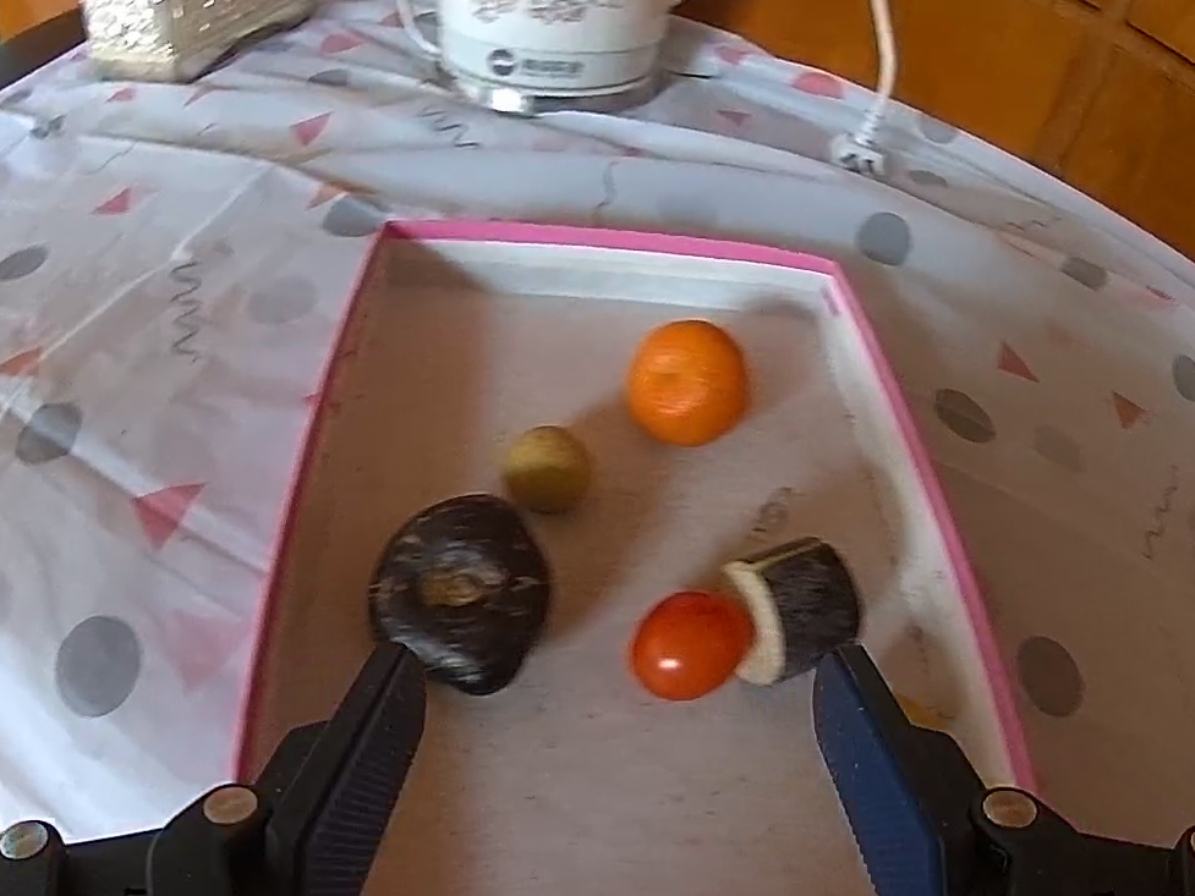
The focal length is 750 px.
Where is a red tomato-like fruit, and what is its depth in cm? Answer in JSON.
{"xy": [691, 646], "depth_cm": 17.8}
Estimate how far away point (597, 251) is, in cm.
28.8
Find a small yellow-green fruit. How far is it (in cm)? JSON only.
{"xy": [547, 468], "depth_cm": 21.4}
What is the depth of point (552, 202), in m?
0.35
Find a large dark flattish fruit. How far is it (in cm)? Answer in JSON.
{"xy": [461, 591], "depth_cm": 17.7}
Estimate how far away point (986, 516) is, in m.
0.26
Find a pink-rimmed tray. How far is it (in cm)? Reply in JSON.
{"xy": [330, 448], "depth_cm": 21.5}
